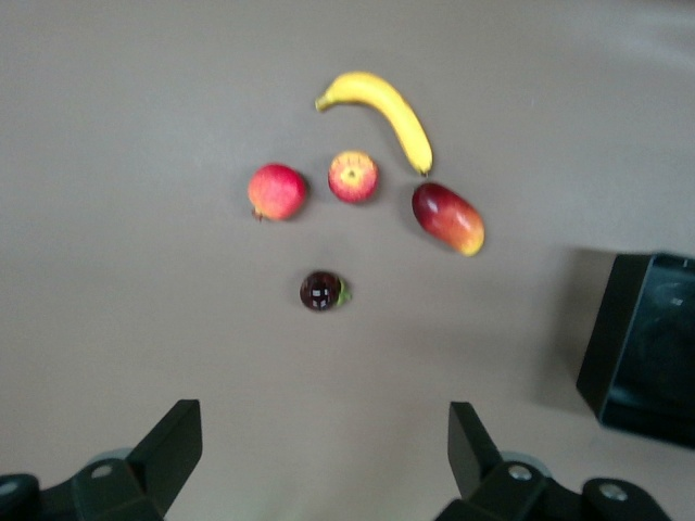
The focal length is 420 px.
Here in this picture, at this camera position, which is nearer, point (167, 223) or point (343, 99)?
point (343, 99)

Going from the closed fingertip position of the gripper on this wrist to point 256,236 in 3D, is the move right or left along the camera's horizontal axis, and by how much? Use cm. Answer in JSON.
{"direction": "left", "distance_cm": 13.5}

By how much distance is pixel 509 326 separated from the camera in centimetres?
64.4

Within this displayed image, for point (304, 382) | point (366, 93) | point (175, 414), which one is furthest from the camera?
point (304, 382)

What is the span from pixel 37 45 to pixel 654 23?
0.897m

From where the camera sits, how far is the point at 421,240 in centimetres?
63.6

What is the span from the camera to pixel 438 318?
650 mm

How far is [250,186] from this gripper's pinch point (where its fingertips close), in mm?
475

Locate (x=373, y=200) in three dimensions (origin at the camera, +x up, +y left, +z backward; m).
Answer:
(0.098, -0.033, -0.634)

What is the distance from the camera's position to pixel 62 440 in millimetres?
724

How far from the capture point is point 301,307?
0.663 metres

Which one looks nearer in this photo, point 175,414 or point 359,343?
point 175,414

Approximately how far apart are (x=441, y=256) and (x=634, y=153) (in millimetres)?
310

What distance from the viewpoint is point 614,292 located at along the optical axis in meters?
0.601

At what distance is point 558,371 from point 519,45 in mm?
488

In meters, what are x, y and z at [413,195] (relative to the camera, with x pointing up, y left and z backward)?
(0.098, -0.088, -0.596)

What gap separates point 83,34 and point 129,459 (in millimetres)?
739

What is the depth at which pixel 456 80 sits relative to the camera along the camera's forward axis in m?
0.603

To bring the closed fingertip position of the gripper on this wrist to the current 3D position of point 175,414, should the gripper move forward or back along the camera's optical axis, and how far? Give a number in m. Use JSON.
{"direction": "back", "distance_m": 0.027}

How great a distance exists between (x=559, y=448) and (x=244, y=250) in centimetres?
59.0

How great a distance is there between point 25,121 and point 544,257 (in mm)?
829

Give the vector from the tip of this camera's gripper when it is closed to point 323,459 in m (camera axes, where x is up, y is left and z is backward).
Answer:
(-0.260, 0.036, -0.530)

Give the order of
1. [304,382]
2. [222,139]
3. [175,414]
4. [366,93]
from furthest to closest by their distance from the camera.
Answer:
[304,382] → [222,139] → [366,93] → [175,414]

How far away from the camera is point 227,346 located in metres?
0.680

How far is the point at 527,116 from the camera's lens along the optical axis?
1.976ft

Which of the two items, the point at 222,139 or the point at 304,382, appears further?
the point at 304,382

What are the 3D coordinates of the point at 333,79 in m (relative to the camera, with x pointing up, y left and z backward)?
(0.272, 0.025, -0.614)
